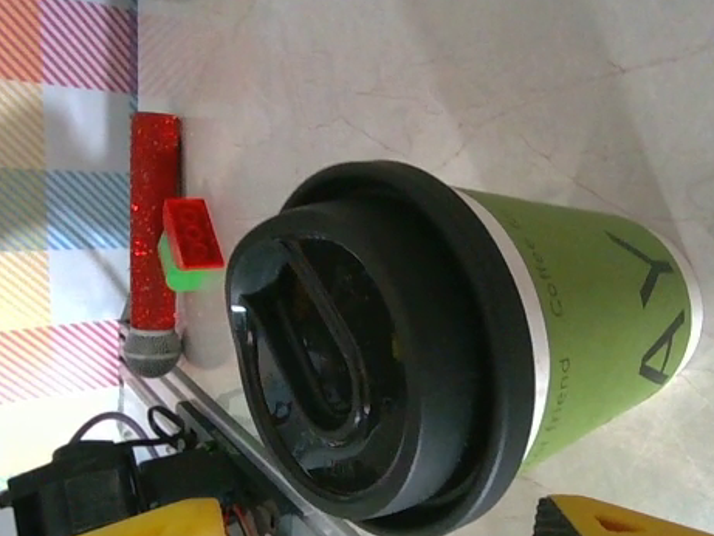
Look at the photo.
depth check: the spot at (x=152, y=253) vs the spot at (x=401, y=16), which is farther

The spot at (x=152, y=253).

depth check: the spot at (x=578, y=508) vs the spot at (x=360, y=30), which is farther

The spot at (x=360, y=30).

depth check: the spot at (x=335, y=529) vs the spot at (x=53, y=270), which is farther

The spot at (x=53, y=270).

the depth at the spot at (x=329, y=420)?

Approximately 5 inches.

